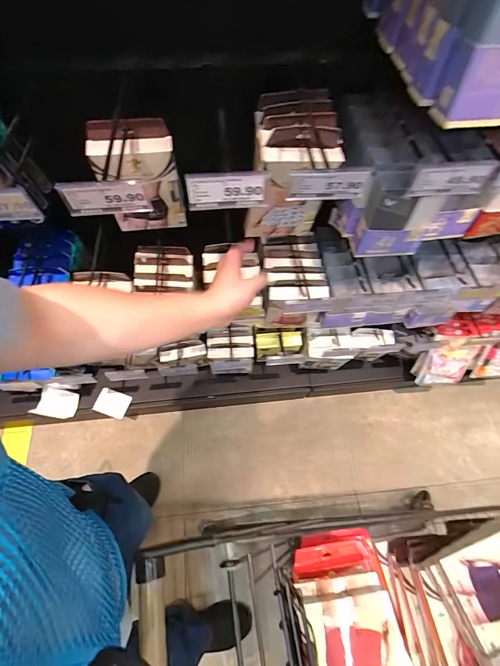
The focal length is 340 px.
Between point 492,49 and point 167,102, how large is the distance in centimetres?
52.9

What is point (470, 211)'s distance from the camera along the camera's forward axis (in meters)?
0.609

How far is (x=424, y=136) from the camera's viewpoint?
0.556 meters

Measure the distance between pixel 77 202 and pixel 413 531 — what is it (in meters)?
0.894

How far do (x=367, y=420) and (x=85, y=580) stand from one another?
1.091m

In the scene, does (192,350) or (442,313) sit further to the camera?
(192,350)

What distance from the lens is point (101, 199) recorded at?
1.341 feet

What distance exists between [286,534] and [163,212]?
0.706 metres

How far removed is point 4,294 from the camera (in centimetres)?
30.5

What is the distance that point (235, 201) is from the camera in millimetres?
427

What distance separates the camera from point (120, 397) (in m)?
1.136

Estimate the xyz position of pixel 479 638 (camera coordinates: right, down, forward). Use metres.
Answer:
(0.352, 0.469, 0.524)

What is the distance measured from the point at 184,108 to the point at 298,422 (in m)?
0.995

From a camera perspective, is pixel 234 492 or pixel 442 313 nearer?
pixel 442 313

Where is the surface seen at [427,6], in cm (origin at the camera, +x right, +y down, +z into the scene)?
(20.0, -36.9, 38.6)

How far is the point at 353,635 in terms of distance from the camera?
0.467 m

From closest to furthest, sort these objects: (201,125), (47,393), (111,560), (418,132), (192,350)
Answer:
(111,560) → (418,132) → (201,125) → (192,350) → (47,393)

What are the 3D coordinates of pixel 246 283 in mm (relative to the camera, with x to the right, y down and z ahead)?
(-5, -73, 498)

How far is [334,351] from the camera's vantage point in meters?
0.925

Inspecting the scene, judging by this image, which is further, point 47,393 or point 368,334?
point 47,393

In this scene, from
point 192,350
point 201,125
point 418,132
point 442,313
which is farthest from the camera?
point 192,350

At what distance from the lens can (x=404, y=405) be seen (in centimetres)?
127.2

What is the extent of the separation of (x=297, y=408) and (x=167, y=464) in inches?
19.77
